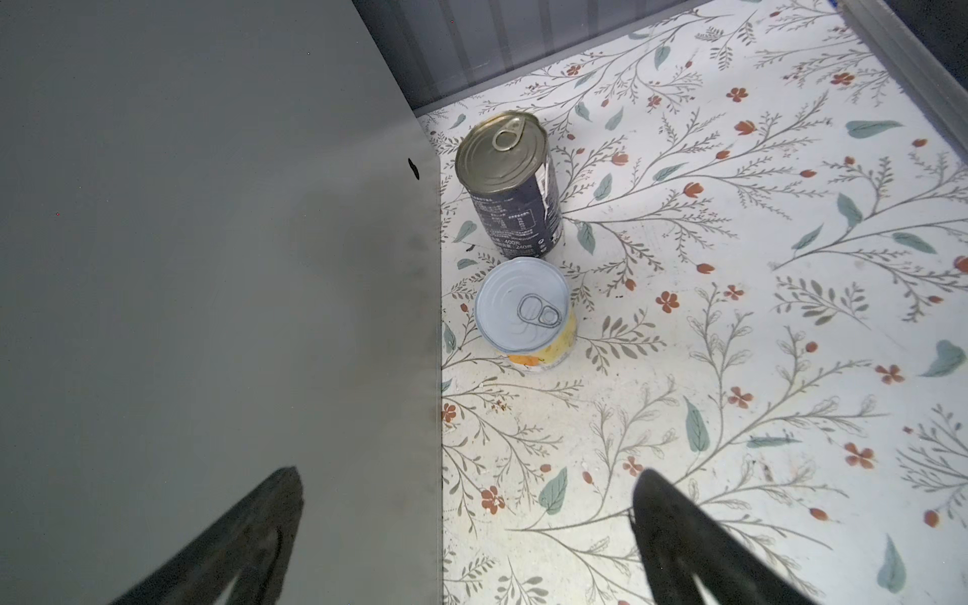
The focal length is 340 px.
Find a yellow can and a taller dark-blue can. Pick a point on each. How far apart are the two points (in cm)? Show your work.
Yellow can: pixel (522, 303), depth ≈ 26.0 cm
Taller dark-blue can: pixel (505, 169), depth ≈ 25.6 cm
Difference across the image ≈ 9.6 cm
Depth difference = 26.0 - 25.6 = 0.4 cm
Distance = √(difference across the image² + depth difference²) = √(9.6² + 0.4²) = 9.6 cm
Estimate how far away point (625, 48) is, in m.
0.398
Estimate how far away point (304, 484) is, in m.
0.159
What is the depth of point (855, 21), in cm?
31.0
